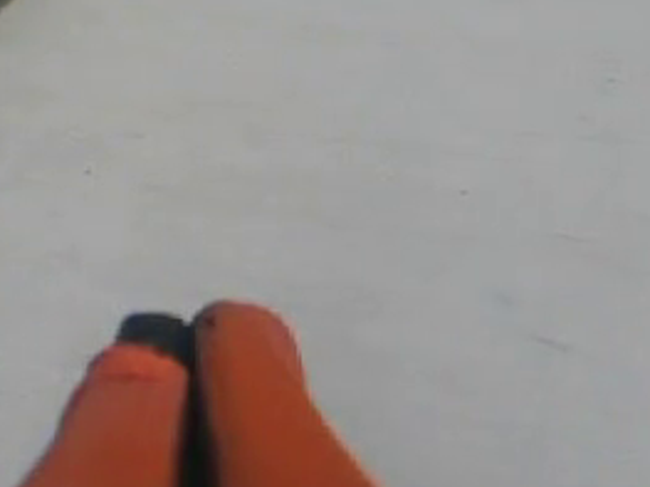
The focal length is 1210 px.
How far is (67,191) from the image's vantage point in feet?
1.289

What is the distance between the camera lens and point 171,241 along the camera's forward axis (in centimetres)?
37.7

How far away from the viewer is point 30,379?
0.341 metres

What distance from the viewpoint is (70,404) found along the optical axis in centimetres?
33.2

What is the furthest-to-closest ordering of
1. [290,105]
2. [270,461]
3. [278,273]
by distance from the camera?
1. [290,105]
2. [278,273]
3. [270,461]

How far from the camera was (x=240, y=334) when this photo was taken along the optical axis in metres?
0.111

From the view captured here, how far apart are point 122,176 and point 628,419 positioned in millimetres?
171

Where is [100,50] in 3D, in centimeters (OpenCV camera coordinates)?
(-8.4, -7.2, 44.8)

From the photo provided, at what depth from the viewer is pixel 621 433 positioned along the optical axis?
329 millimetres

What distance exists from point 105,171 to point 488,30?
0.153 meters

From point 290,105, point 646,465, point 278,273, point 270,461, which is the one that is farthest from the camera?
point 290,105

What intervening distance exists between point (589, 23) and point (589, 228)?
107 millimetres

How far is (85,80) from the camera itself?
1.425ft

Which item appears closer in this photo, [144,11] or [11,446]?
[11,446]

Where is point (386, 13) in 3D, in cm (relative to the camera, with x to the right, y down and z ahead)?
(2.4, -8.7, 46.1)

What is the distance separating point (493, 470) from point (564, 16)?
202mm

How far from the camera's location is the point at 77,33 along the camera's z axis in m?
0.456

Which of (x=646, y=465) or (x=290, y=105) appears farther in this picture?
(x=290, y=105)

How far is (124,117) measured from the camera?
0.419 metres

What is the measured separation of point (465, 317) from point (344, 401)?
4.5cm

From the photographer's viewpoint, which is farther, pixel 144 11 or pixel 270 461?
pixel 144 11

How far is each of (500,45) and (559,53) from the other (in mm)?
21

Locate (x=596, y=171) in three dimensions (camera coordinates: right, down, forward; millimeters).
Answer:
(85, -23, 398)
